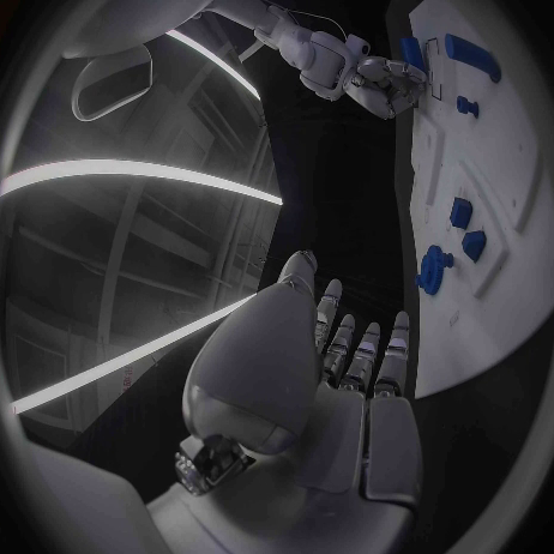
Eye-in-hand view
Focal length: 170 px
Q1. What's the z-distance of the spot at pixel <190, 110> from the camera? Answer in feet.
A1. 5.8 feet

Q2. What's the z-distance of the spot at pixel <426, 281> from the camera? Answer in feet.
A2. 0.6 feet

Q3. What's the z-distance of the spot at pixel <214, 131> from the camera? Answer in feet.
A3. 7.0 feet

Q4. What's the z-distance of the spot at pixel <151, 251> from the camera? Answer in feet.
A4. 5.8 feet

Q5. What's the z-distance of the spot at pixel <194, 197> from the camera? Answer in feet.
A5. 6.7 feet

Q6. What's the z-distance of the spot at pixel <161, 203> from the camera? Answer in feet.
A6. 5.7 feet

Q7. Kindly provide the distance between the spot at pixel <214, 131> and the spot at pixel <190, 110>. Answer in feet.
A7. 1.6 feet

